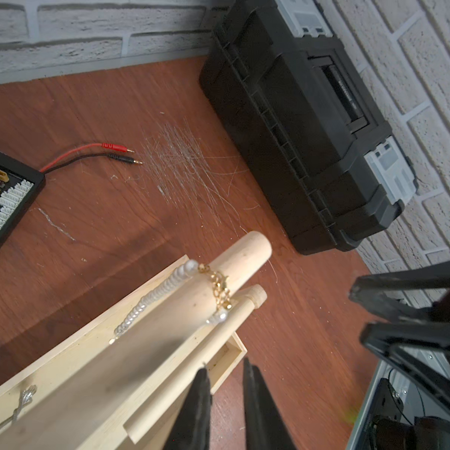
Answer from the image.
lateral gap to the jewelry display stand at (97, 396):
Left by 43 millimetres
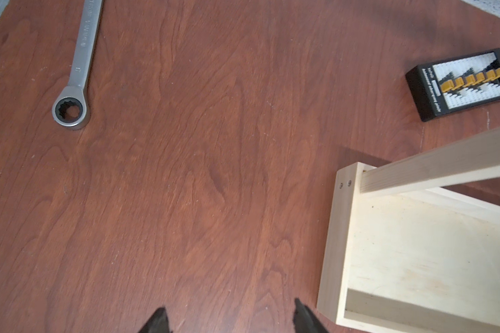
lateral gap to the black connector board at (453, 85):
Right by 281 millimetres
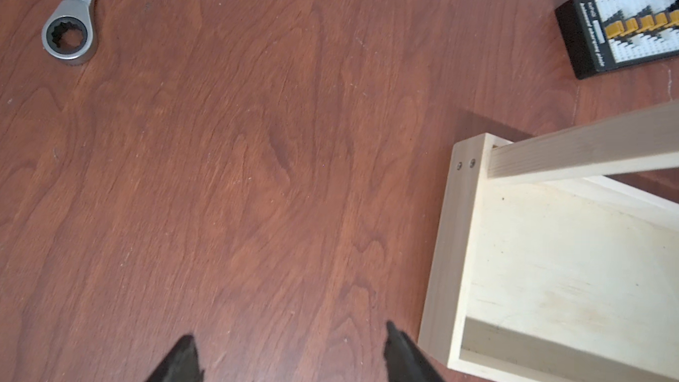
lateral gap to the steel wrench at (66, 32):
Left by 167 millimetres
